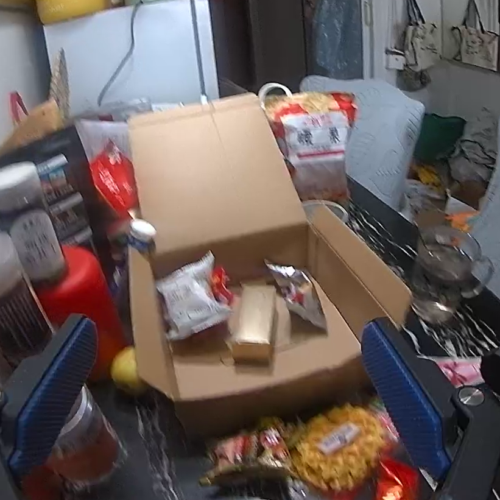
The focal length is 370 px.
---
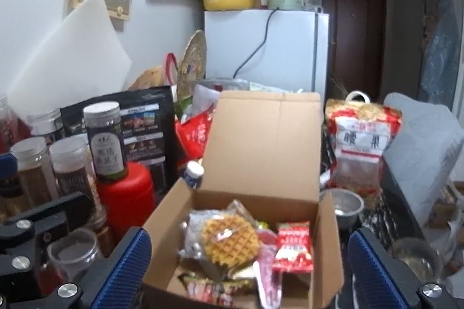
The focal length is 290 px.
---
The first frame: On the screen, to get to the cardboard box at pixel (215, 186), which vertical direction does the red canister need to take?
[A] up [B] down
A

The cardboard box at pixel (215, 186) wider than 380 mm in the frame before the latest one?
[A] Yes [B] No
B

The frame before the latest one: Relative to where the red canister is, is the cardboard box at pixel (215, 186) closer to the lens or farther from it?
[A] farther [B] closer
A

